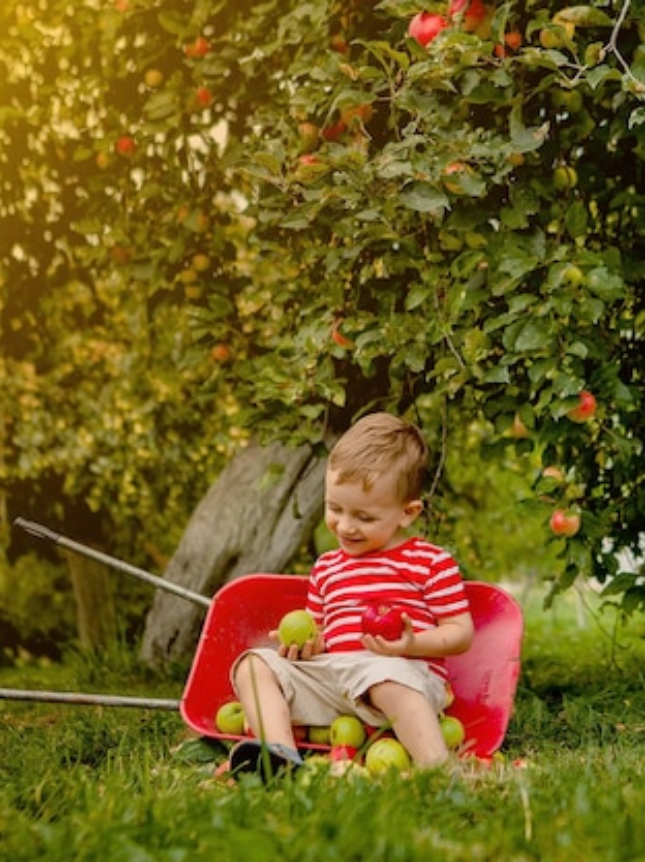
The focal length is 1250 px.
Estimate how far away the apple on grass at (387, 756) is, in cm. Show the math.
Endpoints: (363, 760), (411, 761)
Physical span ~ 8.8 cm
Span in the image = sqrt((411 - 363)**2 + (761 - 760)**2) = 48 px
Depth = focal length * physical span / span in the image = 1250 * 8.8 / 48 = 229.2 cm
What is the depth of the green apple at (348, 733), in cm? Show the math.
Endpoints: (329, 733), (367, 733)
Physical span ~ 7.4 cm
Span in the image = 367 - 329 = 38 px
Depth = focal length * physical span / span in the image = 1250 * 7.4 / 38 = 243.4 cm
